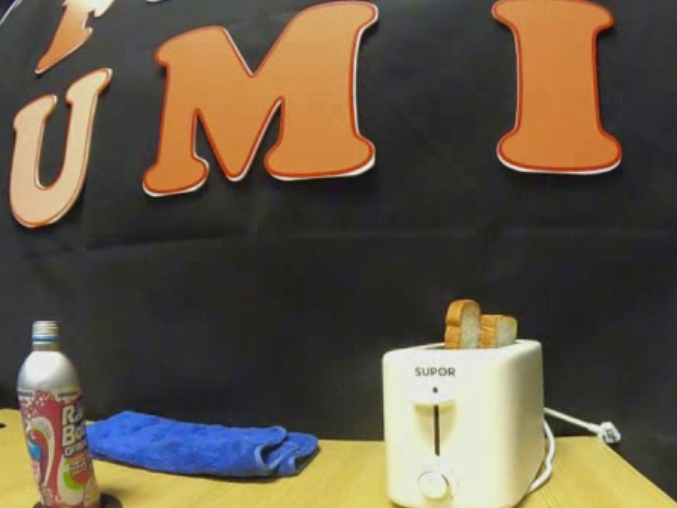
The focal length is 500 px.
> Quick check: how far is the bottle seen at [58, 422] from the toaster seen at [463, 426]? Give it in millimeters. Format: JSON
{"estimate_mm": 393}
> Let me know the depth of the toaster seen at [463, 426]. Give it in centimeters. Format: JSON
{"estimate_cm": 38.5}
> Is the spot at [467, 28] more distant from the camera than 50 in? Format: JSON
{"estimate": false}
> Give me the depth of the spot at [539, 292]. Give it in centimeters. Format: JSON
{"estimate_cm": 58.9}
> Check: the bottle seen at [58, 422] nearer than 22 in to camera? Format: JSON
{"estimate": true}
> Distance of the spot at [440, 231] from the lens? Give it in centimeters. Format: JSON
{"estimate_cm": 62.7}
